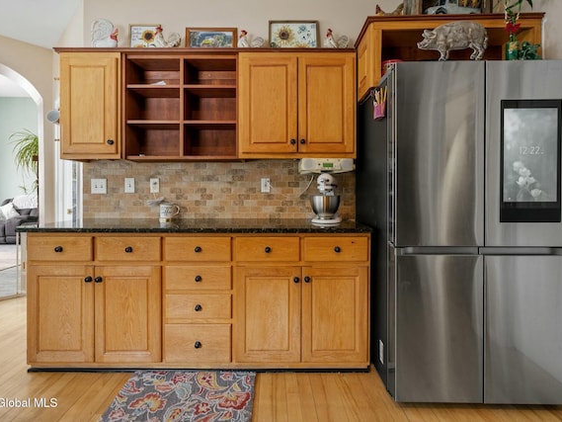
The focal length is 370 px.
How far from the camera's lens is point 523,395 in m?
1.99

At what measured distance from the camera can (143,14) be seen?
2882 mm

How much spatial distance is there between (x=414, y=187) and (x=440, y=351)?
88 centimetres

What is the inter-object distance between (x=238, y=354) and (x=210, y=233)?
2.51 feet

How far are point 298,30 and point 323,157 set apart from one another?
108cm

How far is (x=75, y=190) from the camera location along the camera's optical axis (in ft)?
11.9

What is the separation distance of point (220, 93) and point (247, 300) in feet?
5.17

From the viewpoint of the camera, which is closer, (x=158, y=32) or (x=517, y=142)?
(x=517, y=142)

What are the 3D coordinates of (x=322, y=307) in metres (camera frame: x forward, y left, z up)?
(2.29, -0.25, -0.60)

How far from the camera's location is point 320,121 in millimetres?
2620

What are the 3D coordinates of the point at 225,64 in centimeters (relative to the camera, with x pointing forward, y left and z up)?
(278, 42, 110)

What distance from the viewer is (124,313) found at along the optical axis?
2264 millimetres

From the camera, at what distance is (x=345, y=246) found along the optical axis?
2287 millimetres

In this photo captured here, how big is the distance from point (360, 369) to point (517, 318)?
3.06 feet

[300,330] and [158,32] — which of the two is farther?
[158,32]

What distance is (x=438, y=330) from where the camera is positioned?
6.53 ft

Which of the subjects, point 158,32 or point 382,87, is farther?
point 158,32

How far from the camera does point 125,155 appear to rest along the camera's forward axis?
2637mm

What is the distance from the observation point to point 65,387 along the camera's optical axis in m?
2.13

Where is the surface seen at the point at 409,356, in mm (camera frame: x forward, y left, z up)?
(1998, -684, -775)

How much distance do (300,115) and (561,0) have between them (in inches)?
63.1
